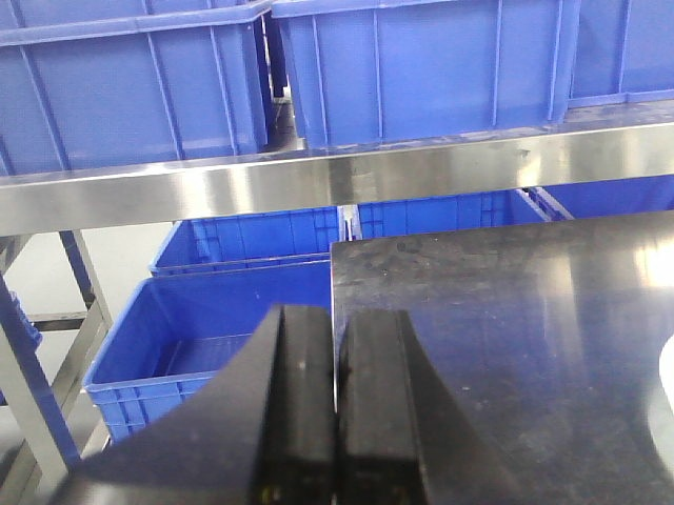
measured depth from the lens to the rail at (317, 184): 57 cm
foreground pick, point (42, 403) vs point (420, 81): Point (420, 81)
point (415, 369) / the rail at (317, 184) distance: 49 cm
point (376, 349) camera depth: 10 cm
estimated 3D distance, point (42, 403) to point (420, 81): 70 cm
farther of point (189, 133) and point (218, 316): Point (218, 316)
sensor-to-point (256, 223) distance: 144 cm
